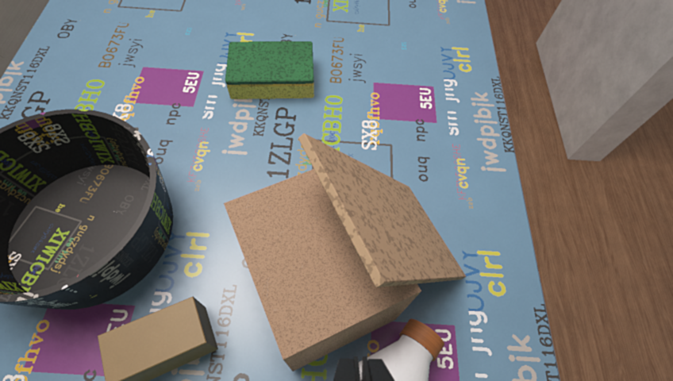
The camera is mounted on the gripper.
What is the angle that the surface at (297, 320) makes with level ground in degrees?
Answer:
roughly 0 degrees
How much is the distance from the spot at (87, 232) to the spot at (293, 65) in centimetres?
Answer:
roughly 25.0 centimetres
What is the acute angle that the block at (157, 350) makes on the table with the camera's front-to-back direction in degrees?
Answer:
roughly 61 degrees
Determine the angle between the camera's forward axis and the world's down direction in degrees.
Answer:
roughly 29 degrees
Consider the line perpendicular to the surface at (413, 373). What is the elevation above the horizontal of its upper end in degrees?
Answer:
roughly 61 degrees
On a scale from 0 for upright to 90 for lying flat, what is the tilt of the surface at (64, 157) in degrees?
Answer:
roughly 9 degrees
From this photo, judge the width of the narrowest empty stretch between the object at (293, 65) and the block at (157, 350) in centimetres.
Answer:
roughly 21.9 centimetres
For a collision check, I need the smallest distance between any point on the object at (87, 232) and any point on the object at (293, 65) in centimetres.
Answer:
roughly 11.0 centimetres
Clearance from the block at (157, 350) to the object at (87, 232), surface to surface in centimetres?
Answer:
roughly 3.1 centimetres
